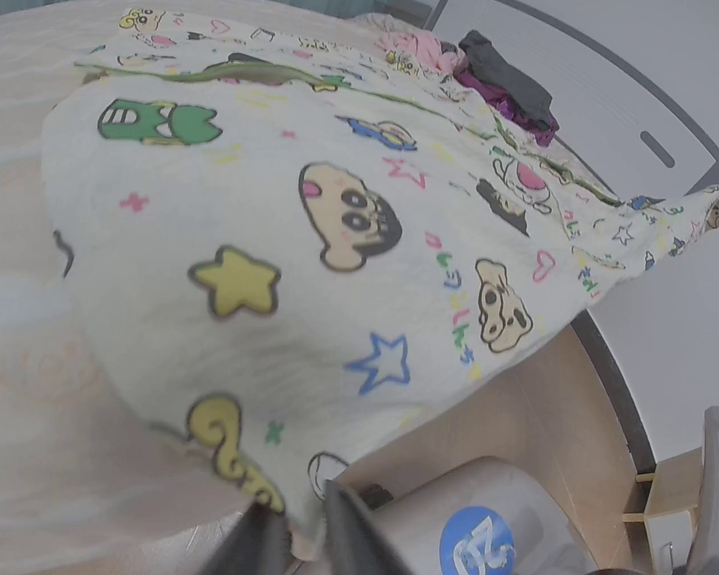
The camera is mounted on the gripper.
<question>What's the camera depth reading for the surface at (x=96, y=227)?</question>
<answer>2.3 inches</answer>
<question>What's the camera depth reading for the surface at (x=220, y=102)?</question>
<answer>4.7 inches</answer>
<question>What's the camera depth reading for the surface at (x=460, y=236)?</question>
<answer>5.3 inches</answer>
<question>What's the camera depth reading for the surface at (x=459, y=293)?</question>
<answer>4.8 inches</answer>
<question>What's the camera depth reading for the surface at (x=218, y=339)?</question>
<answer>2.5 inches</answer>
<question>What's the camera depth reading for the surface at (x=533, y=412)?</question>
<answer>28.5 inches</answer>
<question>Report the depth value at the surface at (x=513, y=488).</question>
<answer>11.0 inches</answer>
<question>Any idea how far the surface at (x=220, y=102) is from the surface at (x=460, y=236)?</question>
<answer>5.1 inches</answer>
